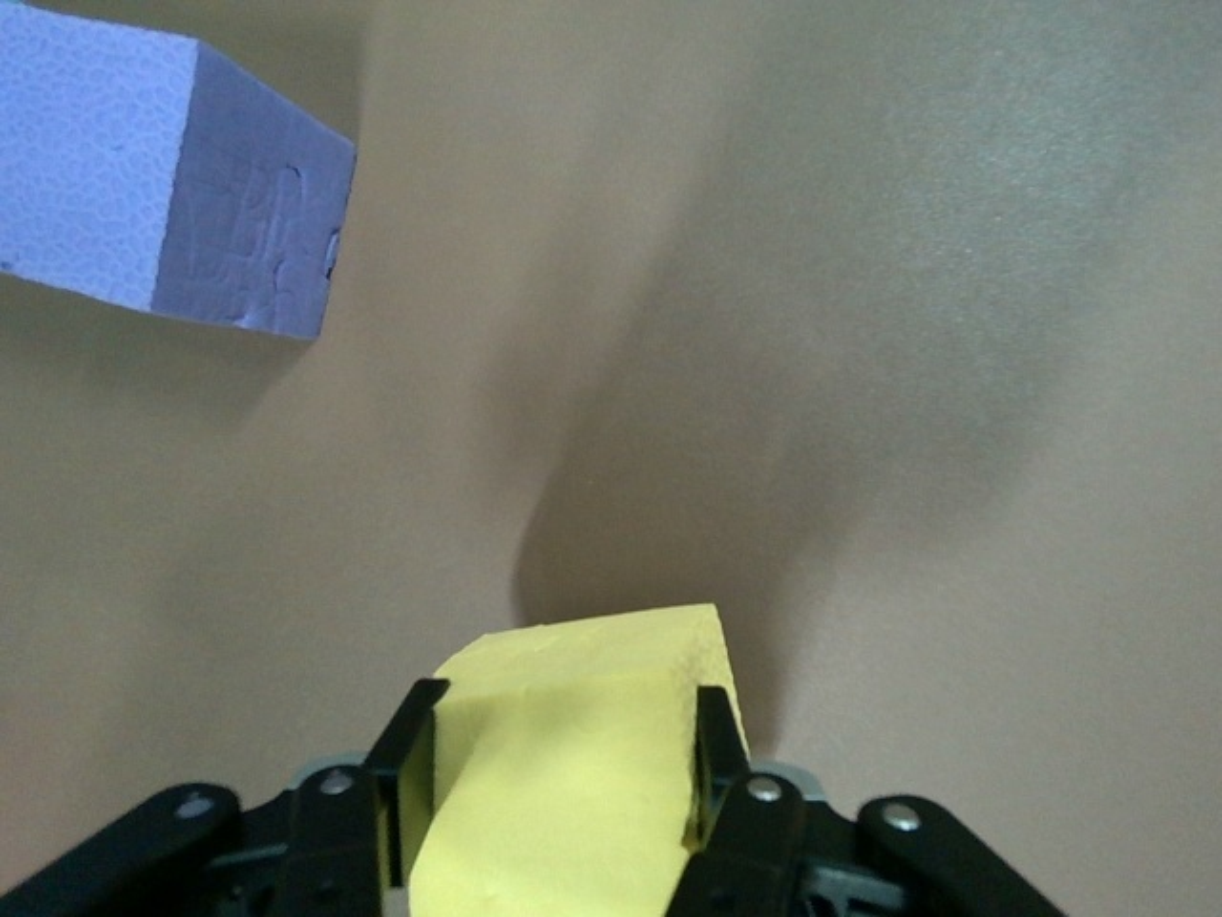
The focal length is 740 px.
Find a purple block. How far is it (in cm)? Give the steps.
Location: (172, 190)
Edges: (134, 307), (186, 39)
Span in pixels = sqrt((186 - 134)^2 + (307 - 39)^2) = 273 px
Physical span ≈ 5.8 cm
Depth = focal length * physical span / span in pixels = 740 * 5.8 / 273 = 15.7 cm
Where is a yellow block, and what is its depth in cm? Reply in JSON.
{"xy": [566, 721], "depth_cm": 13.3}
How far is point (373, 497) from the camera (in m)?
0.220
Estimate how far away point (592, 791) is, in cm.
13.1
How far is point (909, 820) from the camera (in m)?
0.105
